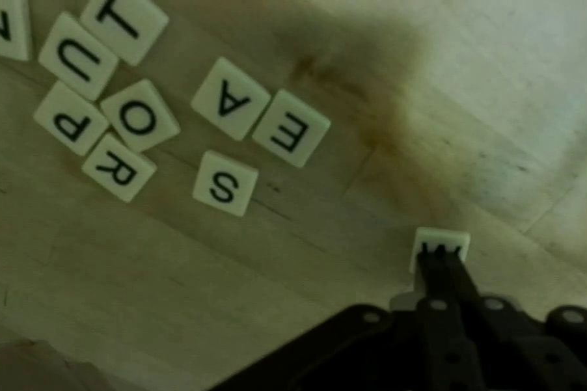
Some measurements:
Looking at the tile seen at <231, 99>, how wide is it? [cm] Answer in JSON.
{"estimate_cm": 1.9}
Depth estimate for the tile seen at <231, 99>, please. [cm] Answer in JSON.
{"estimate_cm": 14.7}
